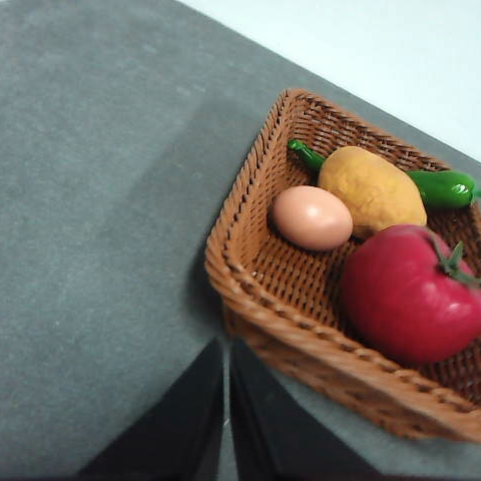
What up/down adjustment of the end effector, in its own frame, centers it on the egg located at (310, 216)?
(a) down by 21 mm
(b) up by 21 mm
a
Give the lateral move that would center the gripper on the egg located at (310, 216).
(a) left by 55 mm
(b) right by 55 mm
b
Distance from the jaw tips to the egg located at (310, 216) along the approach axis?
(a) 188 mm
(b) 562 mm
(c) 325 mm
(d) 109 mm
a
